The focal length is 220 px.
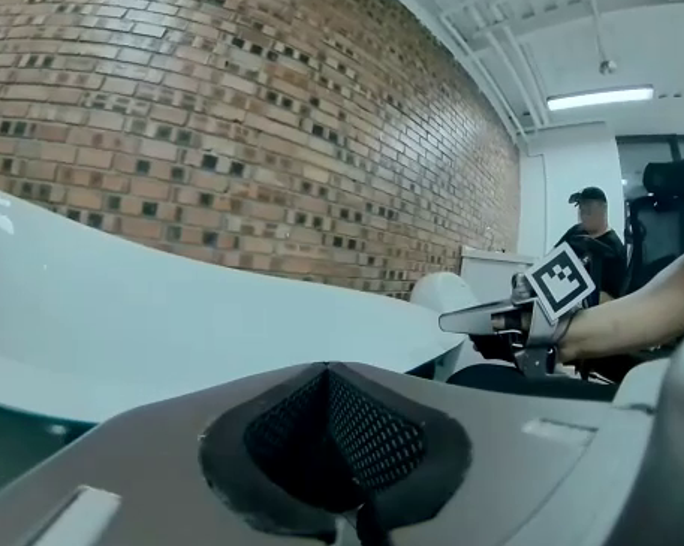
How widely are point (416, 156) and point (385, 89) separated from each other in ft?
1.32

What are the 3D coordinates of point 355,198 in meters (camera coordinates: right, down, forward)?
(0.062, -0.318, 0.933)

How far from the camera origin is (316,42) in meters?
0.66

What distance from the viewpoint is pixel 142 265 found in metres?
0.48

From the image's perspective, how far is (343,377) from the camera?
9.6cm

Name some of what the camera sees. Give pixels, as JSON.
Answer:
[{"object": "person", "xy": [593, 232]}]

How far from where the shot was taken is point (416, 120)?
3.610ft

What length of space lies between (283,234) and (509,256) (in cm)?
139.0

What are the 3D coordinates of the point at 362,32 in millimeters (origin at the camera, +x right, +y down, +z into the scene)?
(151, -1217, 778)

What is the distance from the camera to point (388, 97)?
0.95 metres

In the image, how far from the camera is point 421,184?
1190mm

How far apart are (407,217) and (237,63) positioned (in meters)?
1.04

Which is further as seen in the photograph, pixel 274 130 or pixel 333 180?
pixel 333 180

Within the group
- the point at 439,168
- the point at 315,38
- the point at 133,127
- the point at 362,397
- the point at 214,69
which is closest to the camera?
the point at 362,397

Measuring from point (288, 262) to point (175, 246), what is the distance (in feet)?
1.26

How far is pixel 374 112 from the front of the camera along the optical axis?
0.91 metres

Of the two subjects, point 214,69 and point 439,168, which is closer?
point 214,69

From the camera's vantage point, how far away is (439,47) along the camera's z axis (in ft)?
3.83
